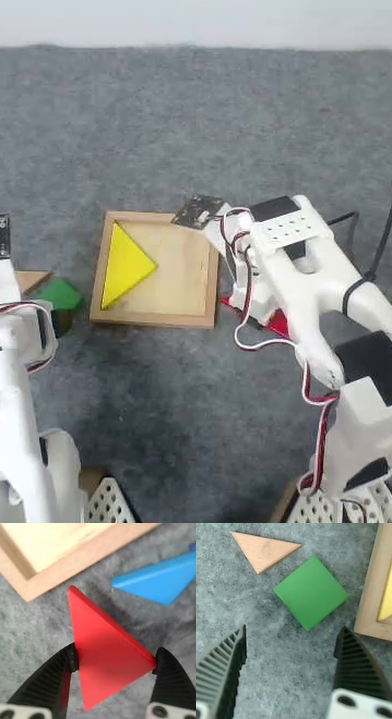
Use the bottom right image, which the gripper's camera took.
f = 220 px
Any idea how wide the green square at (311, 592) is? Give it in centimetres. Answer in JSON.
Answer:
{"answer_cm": 3.5}
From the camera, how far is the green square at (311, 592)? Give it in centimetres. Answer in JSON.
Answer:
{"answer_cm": 14.0}
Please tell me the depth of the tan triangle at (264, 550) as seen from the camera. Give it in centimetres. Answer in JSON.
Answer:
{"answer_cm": 14.6}
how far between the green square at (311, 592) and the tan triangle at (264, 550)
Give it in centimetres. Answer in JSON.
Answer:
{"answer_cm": 4.3}
